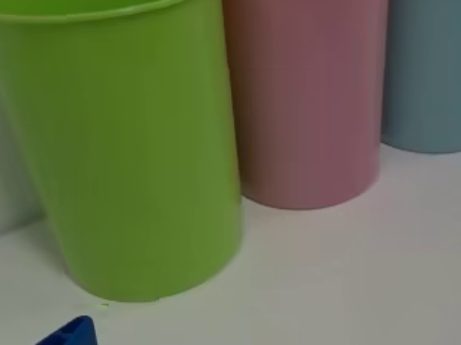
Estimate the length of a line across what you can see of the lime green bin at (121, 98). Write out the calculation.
Physical size ~ 14.0 cm
Edges: (18, 134), (231, 118)
Size in the image = sqrt((231 - 18)**2 + (134 - 118)**2) = 214 px
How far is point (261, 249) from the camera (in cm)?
48.0
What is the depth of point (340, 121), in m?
0.48
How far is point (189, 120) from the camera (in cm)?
37.9
